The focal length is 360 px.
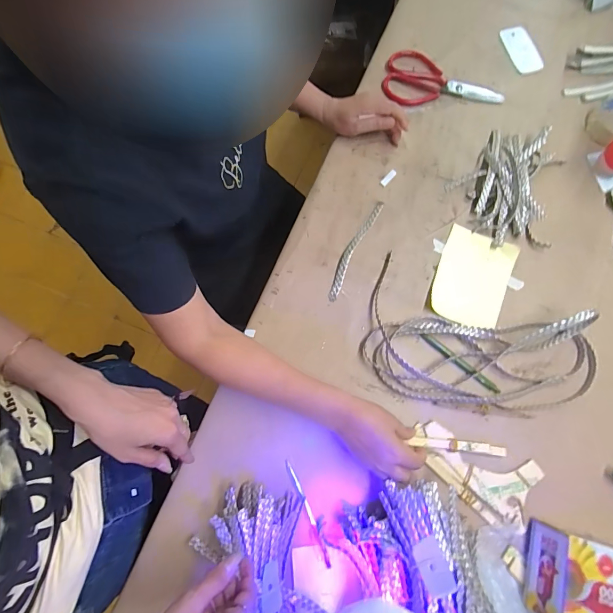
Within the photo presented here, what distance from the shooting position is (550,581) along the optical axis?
1.394ft

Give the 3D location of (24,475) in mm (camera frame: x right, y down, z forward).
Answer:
(-240, 144, 304)

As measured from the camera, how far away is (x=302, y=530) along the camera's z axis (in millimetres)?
480

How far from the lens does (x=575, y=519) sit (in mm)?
482

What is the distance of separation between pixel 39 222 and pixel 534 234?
5.439ft

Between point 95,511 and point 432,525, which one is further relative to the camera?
point 432,525

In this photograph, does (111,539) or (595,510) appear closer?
(111,539)

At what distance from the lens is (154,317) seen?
0.42m

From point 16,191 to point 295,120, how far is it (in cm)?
114.5

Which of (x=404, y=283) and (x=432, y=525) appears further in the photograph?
(x=404, y=283)

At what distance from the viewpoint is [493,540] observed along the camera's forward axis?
471 millimetres

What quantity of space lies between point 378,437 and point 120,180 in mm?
385

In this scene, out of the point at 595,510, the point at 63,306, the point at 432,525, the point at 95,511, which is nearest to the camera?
the point at 95,511

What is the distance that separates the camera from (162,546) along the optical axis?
470mm

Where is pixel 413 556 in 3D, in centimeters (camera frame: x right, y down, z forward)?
(11.9, 27.8, 39.7)

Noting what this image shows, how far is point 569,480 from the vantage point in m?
0.49

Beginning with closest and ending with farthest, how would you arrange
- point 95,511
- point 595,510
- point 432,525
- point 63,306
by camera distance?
point 95,511, point 432,525, point 595,510, point 63,306

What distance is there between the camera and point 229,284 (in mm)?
744

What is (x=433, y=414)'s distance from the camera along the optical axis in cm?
51.8

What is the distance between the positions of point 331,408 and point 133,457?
0.23m

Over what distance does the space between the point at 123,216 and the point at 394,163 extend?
462 mm

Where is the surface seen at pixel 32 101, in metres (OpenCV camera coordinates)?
(-0.220, -0.164, 0.285)

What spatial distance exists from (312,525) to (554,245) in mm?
560
